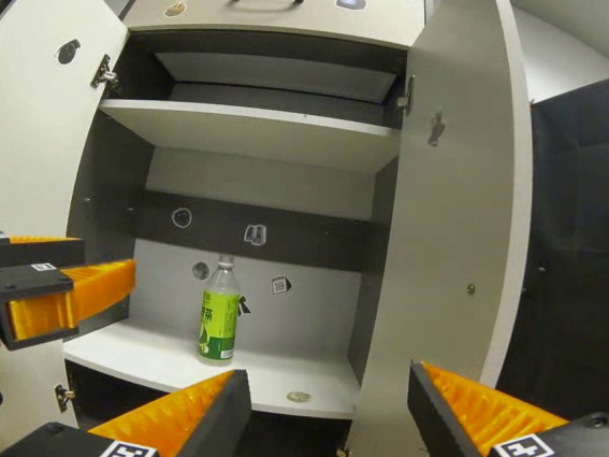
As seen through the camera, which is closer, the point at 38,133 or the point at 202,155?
the point at 38,133

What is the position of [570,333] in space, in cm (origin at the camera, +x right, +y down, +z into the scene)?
(75.4, 35.4, 72.1)

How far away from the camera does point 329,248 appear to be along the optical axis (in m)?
0.639

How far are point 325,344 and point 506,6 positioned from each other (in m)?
0.652

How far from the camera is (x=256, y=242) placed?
64.1 centimetres

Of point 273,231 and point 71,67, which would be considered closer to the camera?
point 71,67

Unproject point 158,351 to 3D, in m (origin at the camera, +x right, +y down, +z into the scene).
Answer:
(-0.251, 0.238, 0.517)

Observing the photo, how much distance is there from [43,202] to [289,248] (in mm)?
434

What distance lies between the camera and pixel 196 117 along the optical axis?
0.469 m

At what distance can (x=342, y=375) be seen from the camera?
536mm

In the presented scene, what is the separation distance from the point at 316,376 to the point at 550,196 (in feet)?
3.165

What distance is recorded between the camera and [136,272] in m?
0.643

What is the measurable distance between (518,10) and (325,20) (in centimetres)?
256.7

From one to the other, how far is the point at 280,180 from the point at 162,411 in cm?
57.6

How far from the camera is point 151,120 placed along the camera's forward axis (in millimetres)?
499

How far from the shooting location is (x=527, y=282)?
0.932m

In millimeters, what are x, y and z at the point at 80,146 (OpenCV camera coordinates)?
(-334, -132, 416)

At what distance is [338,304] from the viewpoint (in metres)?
0.635

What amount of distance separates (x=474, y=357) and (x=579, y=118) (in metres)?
1.149

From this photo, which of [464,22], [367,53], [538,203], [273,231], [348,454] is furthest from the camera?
[538,203]

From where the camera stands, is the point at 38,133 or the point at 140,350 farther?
the point at 140,350

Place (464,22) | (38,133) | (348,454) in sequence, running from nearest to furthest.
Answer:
1. (464,22)
2. (38,133)
3. (348,454)

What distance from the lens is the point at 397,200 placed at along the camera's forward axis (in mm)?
406
